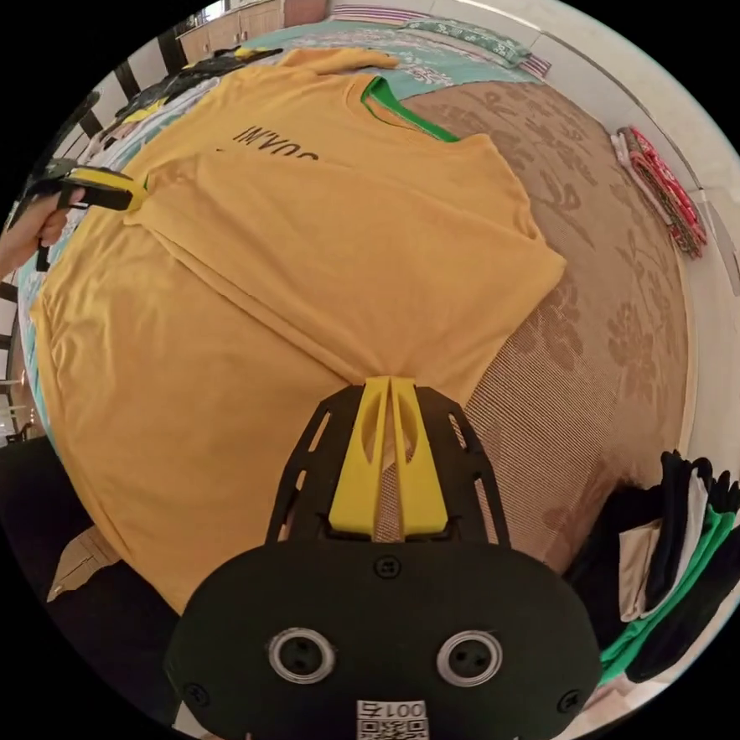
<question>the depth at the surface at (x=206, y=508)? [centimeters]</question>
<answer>Roughly 13.1 centimeters.</answer>
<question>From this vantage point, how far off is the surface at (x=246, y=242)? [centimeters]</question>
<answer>15.6 centimeters from the camera.</answer>
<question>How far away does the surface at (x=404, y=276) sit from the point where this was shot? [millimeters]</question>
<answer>It's 170 millimeters away.</answer>
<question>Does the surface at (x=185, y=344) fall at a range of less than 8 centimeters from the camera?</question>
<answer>no</answer>
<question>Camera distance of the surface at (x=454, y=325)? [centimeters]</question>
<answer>The camera is 16.9 centimeters from the surface at (x=454, y=325).</answer>
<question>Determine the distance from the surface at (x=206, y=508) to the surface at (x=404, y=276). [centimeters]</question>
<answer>The distance is about 22.8 centimeters.</answer>
